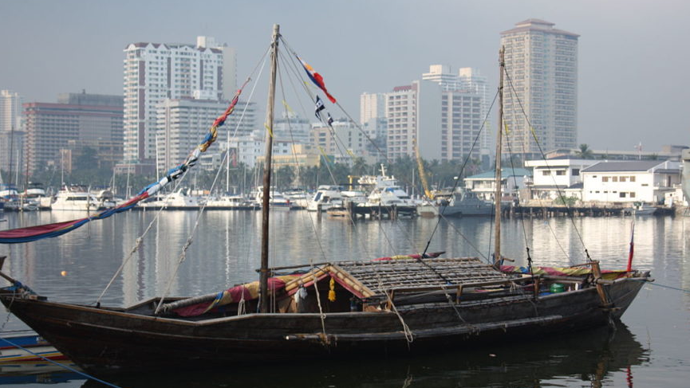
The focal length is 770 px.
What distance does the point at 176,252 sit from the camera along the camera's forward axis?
43.7 meters

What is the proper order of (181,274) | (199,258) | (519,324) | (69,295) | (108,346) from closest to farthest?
1. (108,346)
2. (519,324)
3. (69,295)
4. (181,274)
5. (199,258)

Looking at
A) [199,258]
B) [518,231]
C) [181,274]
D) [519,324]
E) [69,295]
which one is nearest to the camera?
[519,324]

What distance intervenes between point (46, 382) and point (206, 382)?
324 cm

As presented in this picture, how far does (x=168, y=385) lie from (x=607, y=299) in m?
11.2

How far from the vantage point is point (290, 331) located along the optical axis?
15.1m

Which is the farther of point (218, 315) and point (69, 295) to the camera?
point (69, 295)

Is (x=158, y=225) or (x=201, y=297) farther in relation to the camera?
(x=158, y=225)

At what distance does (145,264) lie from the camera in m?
36.8

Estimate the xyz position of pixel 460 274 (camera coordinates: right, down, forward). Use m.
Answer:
(2.66, 1.85, 17.85)

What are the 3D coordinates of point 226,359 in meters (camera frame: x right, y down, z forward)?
(-2.30, 3.21, 14.98)

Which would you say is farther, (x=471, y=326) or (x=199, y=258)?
(x=199, y=258)

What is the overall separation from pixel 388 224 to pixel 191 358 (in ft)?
209

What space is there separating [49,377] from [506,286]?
10.3m

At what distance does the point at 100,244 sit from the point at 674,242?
36.9m

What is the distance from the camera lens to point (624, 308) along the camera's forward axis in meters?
21.2

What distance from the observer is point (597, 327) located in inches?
789

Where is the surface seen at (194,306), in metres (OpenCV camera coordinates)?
(-3.19, 2.38, 16.36)

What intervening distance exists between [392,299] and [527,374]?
3.27m

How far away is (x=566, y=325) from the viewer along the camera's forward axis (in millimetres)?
18979

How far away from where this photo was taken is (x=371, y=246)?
4877 centimetres

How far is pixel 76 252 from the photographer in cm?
4263

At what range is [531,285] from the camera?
18.6 m
